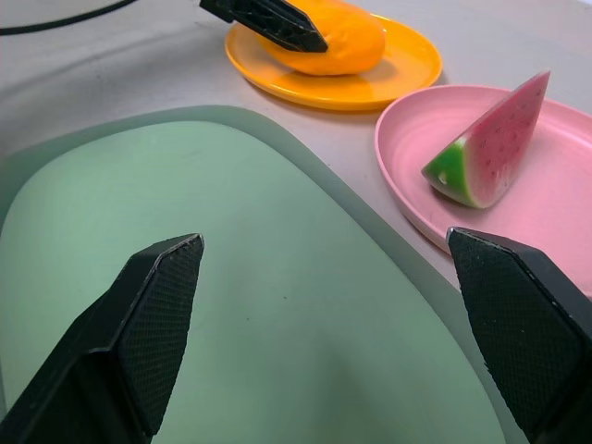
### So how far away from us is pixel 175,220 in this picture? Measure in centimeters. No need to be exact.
about 21 centimeters

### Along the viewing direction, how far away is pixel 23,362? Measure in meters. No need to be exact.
about 0.15 meters

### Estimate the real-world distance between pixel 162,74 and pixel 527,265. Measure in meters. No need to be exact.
about 0.33 meters

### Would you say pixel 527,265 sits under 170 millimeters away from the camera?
yes

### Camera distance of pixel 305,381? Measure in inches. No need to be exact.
about 6 inches

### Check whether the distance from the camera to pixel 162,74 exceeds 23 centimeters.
yes

